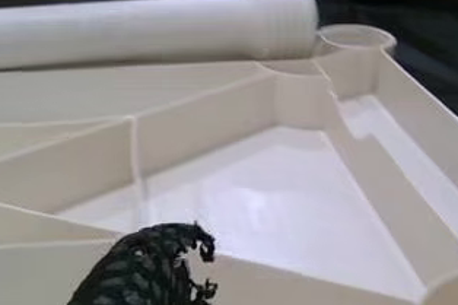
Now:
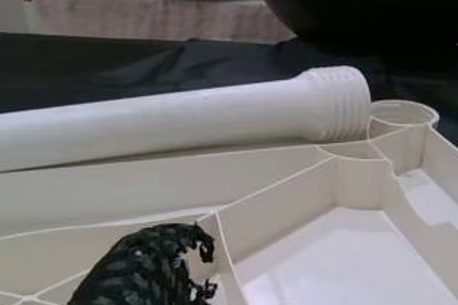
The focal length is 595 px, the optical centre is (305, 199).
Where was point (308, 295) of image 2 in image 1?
[233, 204]
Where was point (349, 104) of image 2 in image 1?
[292, 19]
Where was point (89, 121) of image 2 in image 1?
[10, 29]
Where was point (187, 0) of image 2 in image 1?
out of view
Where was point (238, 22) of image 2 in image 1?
out of view
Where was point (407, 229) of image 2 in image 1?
[346, 143]
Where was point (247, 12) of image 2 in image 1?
out of view
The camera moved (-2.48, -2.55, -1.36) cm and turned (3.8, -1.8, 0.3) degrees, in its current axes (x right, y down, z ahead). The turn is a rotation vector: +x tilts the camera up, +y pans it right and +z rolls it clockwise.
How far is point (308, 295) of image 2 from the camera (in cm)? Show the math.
Same point in image 1: (233, 204)
Lens distortion: small
Corrected for the turn = (233, 204) rotated by (-3.8, 1.8, -0.3) degrees = (252, 244)
Shift in x = 252 - 308 = -56 px
Pixels from centre = 252 - 305 = -53 px
Depth = (focal length · move right - pixels from centre · move ahead) / shift = (595 · (-2.48) - (-53) · (-1.36)) / (-56) = (-1475.6 - 72.08) / (-56) = -1547.68 / (-56) = 27.6 cm
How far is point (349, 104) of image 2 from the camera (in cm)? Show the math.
Same point in image 1: (292, 19)
Lens distortion: small
Corrected for the turn = (292, 19) rotated by (-3.8, 1.8, -0.3) degrees = (310, 61)
Shift in y = 61 - 104 = -43 px
Pixels from centre = 61 - 199 = -138 px
Depth = (focal length · move down - pixels from centre · move ahead) / shift = (595 · (-2.55) - (-138) · (-1.36)) / (-43) = (-1517.25 - 187.68) / (-43) = -1704.93 / (-43) = 39.6 cm
